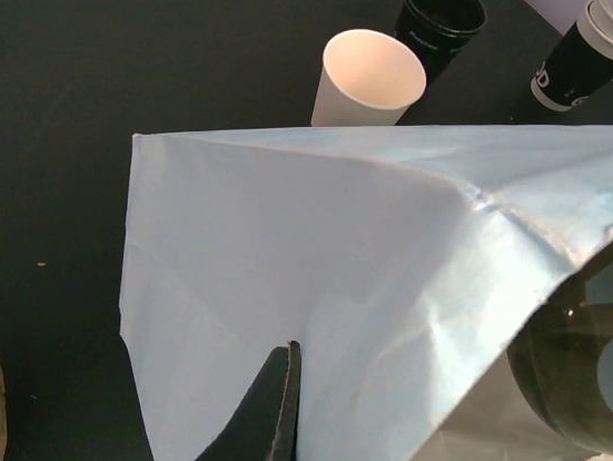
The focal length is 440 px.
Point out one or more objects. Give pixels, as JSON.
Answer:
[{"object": "blue paper", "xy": [308, 261]}]

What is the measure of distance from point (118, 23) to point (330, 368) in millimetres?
496

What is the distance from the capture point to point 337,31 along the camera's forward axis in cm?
52.9

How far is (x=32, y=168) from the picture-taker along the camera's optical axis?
1.188 ft

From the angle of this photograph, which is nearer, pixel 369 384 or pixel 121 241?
pixel 369 384

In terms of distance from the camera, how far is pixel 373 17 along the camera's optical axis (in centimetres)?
55.9

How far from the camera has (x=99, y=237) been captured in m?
0.350

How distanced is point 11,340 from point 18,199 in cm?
11.5

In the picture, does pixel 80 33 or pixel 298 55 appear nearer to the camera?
pixel 80 33

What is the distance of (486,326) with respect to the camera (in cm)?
5.2

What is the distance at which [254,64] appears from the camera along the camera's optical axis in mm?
474

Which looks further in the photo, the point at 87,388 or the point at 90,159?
the point at 90,159

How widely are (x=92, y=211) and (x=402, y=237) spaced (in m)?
0.347

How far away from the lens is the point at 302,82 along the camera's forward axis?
0.477 m

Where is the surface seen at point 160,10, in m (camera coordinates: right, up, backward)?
(-0.164, 0.247, -0.477)

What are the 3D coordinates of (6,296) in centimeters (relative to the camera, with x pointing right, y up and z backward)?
(-22.1, -4.9, -31.5)

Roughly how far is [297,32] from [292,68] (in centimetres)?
6.1

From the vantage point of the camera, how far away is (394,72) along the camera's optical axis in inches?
15.00
